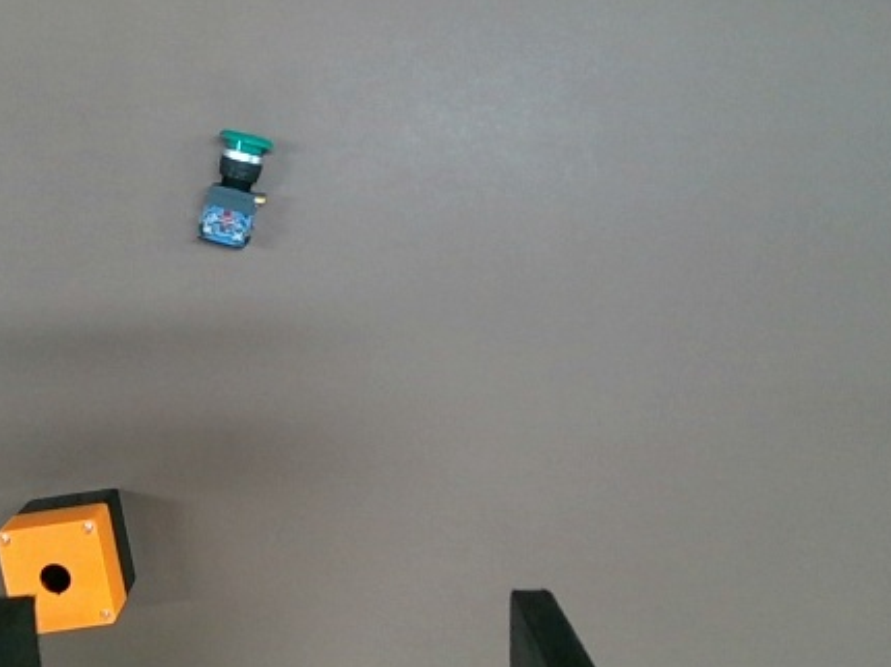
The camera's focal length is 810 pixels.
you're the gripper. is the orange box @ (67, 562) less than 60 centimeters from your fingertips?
yes
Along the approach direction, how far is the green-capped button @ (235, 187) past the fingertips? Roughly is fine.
41 centimeters in the pointing direction.
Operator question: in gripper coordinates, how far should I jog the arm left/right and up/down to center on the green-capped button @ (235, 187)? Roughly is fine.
Go 5 centimeters to the left and 10 centimeters up.
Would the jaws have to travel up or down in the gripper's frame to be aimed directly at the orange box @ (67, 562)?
In the gripper's own frame, pointing straight at the orange box @ (67, 562) requires the gripper to move down.
